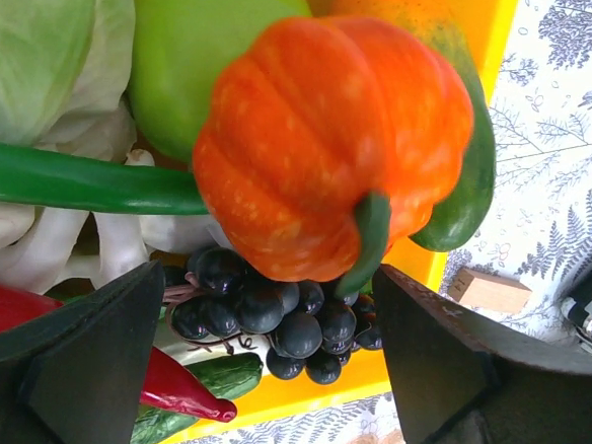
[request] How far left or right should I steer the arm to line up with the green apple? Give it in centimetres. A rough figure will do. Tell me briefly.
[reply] From here, 2 cm to the left.
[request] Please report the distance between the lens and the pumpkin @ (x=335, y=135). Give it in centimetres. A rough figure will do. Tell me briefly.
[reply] Approximately 10 cm.
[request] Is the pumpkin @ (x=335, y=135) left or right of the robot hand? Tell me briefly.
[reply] Going by the photo, right.
